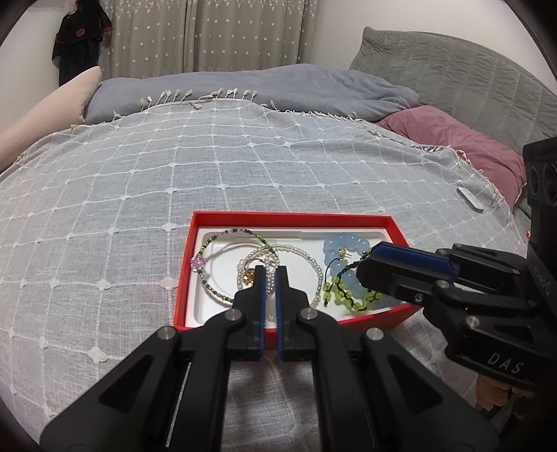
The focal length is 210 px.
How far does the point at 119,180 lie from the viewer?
270 mm

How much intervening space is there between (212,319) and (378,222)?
16.9cm

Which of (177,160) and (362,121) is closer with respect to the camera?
(177,160)

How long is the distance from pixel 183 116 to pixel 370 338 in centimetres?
62.1

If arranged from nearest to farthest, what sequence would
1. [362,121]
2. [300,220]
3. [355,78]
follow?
[300,220] → [362,121] → [355,78]

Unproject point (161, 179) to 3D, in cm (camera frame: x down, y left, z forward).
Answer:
(-5.8, 15.7, 28.0)

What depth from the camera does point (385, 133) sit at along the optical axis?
0.621 meters

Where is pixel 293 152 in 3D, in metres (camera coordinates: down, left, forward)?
(-0.127, -0.047, 0.391)

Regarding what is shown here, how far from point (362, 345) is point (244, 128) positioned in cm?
49.3

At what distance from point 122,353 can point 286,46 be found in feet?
8.268

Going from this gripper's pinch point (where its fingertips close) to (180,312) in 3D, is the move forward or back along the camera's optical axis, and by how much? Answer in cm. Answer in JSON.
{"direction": "back", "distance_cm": 2.7}

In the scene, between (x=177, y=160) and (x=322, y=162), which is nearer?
(x=177, y=160)

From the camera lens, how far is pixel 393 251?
114mm

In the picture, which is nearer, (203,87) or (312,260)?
(312,260)

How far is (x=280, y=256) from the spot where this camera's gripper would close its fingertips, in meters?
0.034

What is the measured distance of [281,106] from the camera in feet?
2.053

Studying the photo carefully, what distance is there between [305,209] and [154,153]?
11.28 inches

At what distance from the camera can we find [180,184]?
274 millimetres

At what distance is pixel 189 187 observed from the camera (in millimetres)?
270

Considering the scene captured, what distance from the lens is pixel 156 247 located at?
0.193 metres

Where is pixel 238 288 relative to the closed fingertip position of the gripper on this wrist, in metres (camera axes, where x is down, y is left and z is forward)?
(0.012, 0.021, 0.009)

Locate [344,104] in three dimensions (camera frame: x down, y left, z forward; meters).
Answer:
(-0.450, -0.293, 0.719)

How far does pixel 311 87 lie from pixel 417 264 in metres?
1.050

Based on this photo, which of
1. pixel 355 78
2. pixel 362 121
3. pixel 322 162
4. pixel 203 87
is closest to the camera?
pixel 322 162

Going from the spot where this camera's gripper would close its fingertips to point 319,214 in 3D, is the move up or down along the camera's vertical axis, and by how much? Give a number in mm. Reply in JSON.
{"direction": "up", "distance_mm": 39}

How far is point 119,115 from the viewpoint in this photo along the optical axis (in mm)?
501

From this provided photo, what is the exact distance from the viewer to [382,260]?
10.0cm
